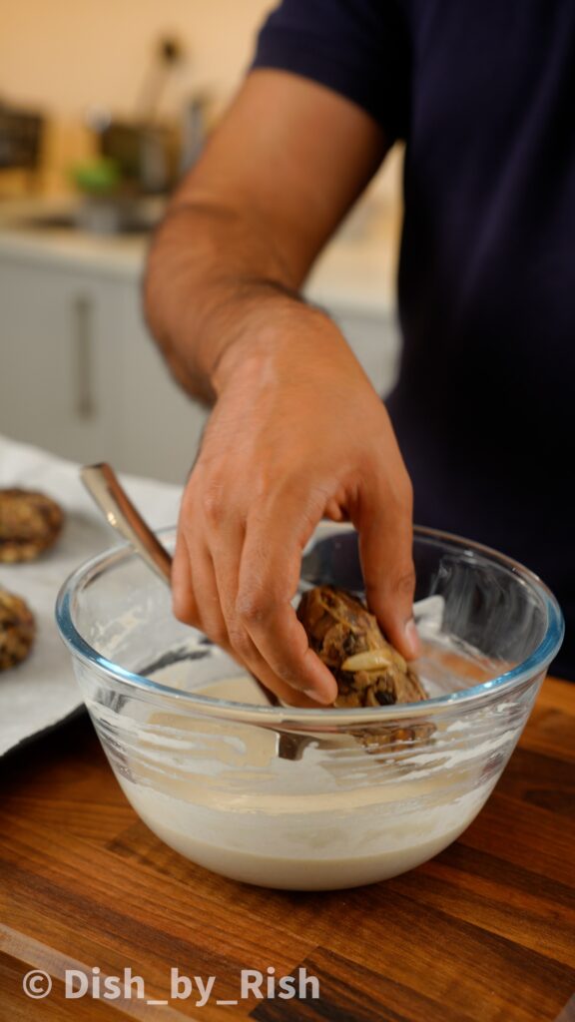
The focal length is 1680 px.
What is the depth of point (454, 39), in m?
0.937
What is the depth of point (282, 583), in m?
0.612
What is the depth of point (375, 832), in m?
0.599
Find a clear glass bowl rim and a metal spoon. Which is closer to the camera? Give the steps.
Clear glass bowl rim: pixel (317, 716), depth ~ 56.6 cm
Metal spoon: pixel (158, 560), depth ~ 72.2 cm
Comparison: 56.6 < 72.2
Closer: clear glass bowl rim
